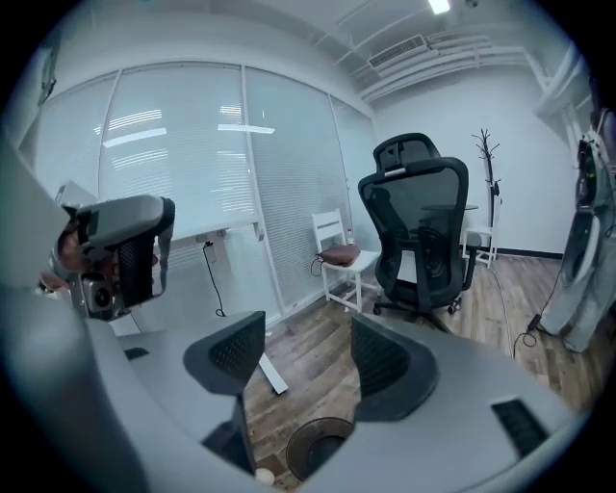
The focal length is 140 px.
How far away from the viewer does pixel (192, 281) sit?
About 0.80 metres.
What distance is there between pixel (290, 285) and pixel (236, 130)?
About 1.34 metres.
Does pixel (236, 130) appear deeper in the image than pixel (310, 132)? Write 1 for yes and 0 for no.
0
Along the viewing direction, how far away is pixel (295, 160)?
About 1.20 metres.
